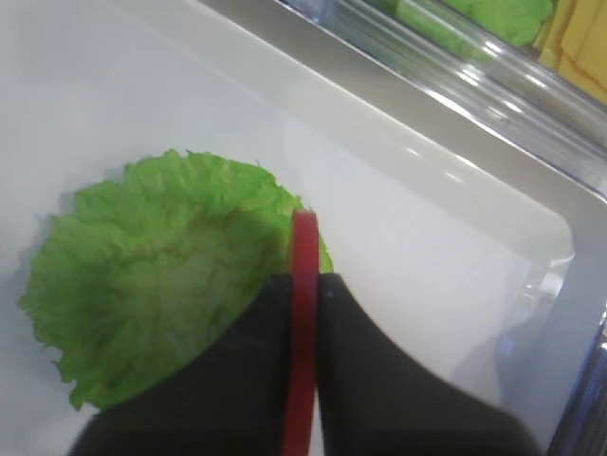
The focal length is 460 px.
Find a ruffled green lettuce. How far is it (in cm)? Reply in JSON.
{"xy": [151, 304], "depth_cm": 18.6}
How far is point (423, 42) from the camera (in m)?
0.19
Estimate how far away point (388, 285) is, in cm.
22.8
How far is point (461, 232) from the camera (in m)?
0.24
